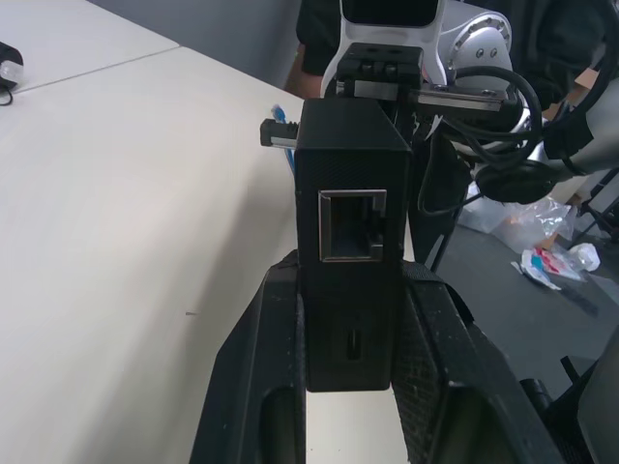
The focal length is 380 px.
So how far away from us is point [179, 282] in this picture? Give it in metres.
0.235 metres

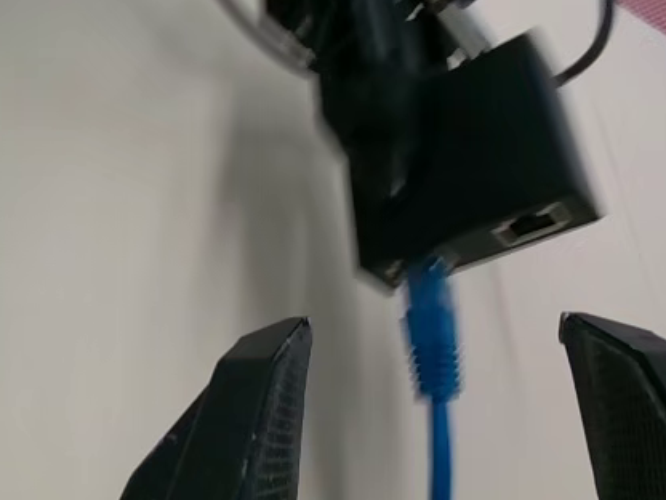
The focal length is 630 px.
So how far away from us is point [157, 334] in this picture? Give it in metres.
0.202 metres

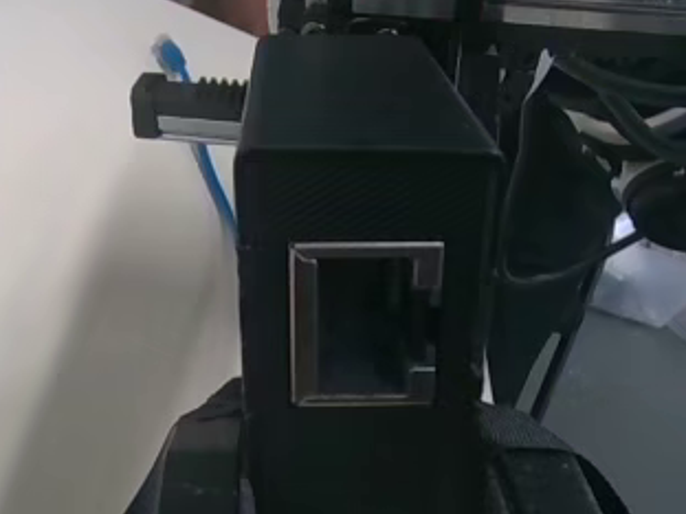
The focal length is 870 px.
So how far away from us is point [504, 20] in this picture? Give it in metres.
0.169 metres

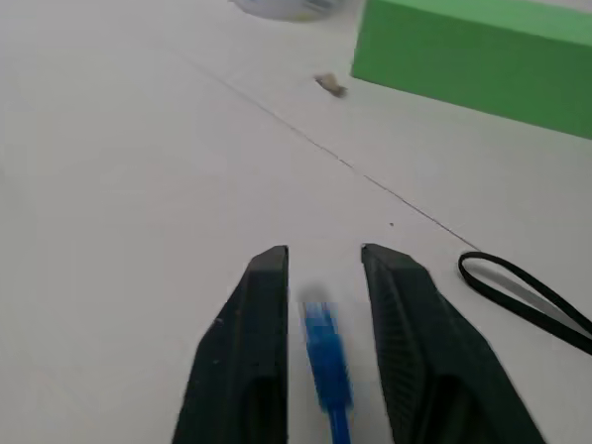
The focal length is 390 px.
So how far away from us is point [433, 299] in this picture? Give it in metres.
0.071 metres

